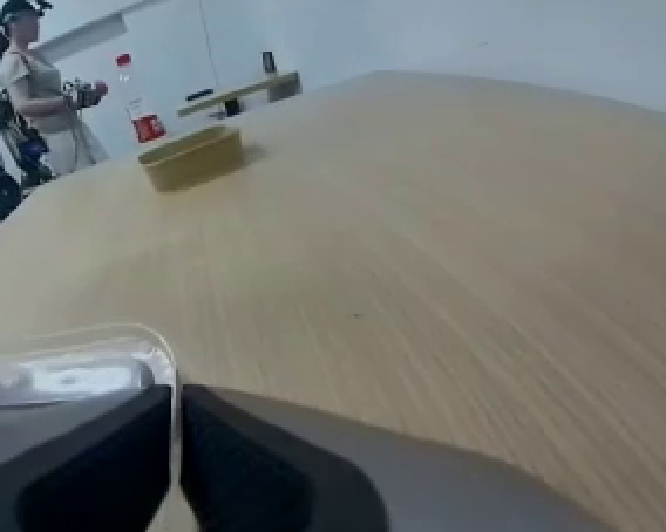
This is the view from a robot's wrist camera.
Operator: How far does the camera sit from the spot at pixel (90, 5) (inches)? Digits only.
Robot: 66.9
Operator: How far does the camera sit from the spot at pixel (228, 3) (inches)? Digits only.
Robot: 78.0
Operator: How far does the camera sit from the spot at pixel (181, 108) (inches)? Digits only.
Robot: 58.2
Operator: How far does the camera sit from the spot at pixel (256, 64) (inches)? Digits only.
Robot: 81.6
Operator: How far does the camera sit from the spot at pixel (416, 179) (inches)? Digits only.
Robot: 14.9
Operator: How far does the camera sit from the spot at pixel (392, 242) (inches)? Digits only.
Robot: 11.7
